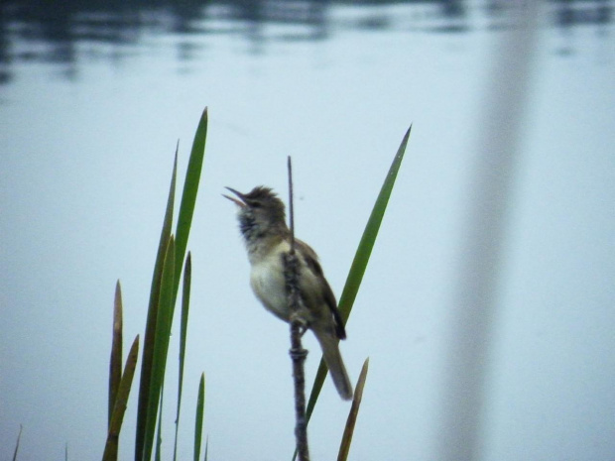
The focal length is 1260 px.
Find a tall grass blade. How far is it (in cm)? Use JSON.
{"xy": [360, 261], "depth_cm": 77.7}
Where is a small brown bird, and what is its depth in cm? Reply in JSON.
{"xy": [272, 278], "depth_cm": 94.5}
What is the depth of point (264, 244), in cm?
97.8
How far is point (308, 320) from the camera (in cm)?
92.9
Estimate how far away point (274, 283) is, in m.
0.943
